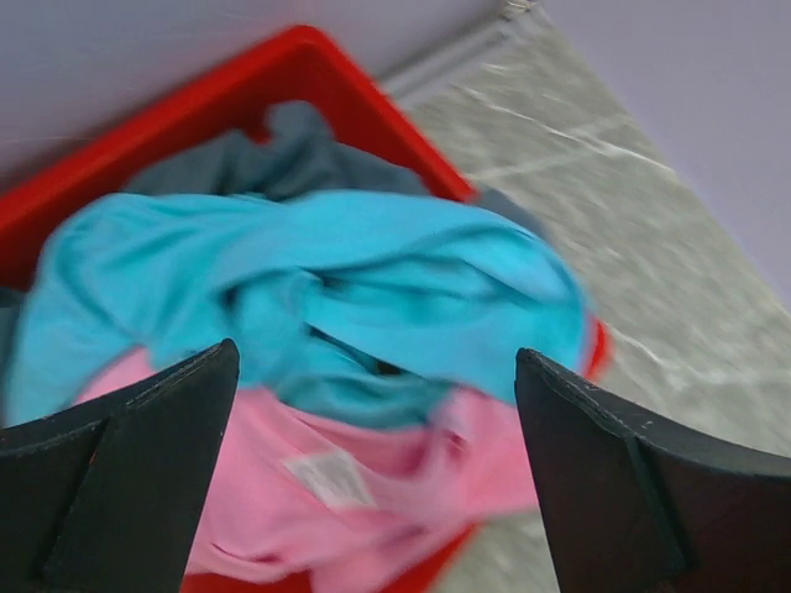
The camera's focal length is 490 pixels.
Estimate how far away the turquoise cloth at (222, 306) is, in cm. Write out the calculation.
Real span ≈ 28.4 cm
Edges: (25, 304), (585, 312)
Apparent span = sqrt((585 - 25)^2 + (312 - 304)^2) = 560 px
Depth = focal length * real span / apparent span = 490 * 28.4 / 560 = 24.9 cm
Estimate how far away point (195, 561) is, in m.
0.24
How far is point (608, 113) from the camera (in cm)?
46.2
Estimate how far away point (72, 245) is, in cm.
24.7
